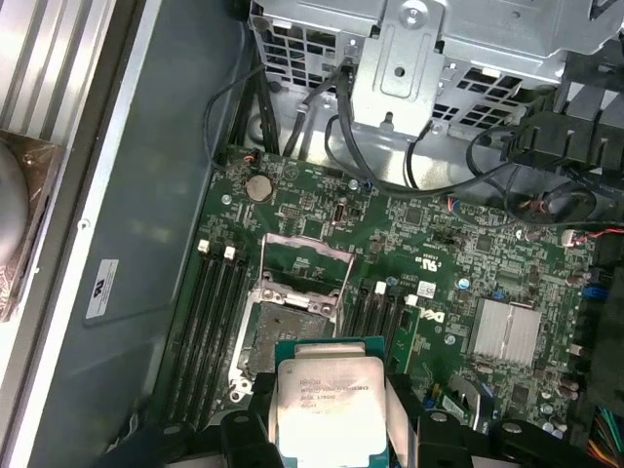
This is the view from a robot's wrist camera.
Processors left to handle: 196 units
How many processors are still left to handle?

196 units

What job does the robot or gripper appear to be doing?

Installing or removing a processor

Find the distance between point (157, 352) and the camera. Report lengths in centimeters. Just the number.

29.4

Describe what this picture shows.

A gripper holds a computer processor above an open socket on a green motherboard inside a metal computer case.

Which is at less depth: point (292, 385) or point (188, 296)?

point (292, 385)

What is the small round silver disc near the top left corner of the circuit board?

It looks like a coin cell battery.

